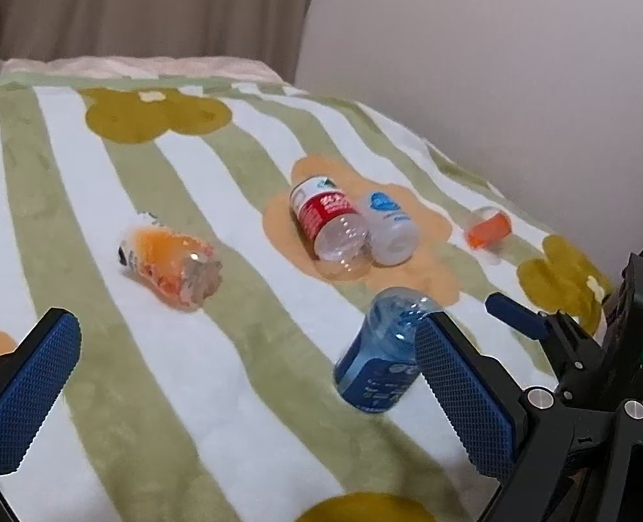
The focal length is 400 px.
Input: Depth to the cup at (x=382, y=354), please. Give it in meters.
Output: 0.281 meters
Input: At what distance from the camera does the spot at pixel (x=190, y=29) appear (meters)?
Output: 0.914 meters
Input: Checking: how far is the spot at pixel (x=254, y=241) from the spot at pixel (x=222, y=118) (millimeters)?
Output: 279 millimeters
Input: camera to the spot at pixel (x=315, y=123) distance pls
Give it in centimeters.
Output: 67.8 centimeters
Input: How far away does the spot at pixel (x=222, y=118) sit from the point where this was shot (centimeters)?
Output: 60.8 centimeters
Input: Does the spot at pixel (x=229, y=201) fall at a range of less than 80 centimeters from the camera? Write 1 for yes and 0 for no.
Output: 1
